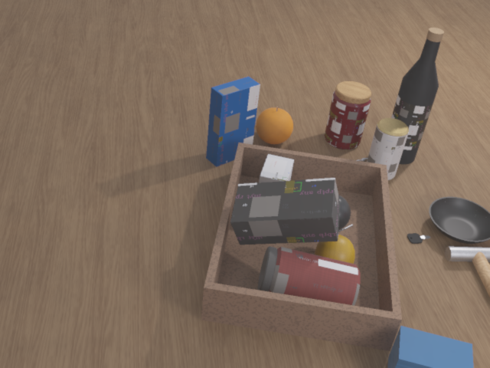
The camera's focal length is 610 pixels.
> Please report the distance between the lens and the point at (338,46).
1.83 metres
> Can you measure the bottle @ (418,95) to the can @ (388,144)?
0.12 metres
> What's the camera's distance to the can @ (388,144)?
1.25 metres
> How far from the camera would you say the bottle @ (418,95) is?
1.27 metres
